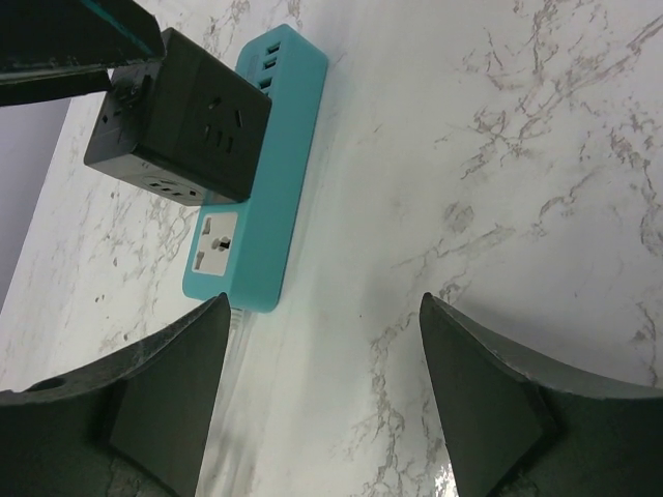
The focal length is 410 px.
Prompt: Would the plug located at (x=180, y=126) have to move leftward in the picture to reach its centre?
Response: no

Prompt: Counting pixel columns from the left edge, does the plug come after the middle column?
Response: no

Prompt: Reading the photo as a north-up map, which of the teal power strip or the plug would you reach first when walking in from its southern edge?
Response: the teal power strip

